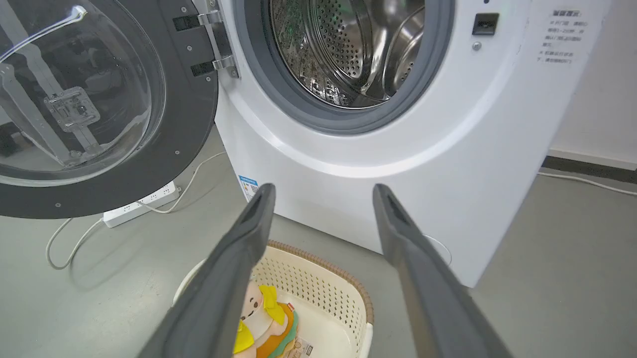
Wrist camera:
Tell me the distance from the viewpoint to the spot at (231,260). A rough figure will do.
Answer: 7 cm.
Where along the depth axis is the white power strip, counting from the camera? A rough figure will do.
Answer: 81 cm.
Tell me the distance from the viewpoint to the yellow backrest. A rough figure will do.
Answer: Not in frame.
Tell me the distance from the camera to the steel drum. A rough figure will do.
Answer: 70 cm.
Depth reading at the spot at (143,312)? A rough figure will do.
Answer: 54 cm.
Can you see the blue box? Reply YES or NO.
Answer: NO.
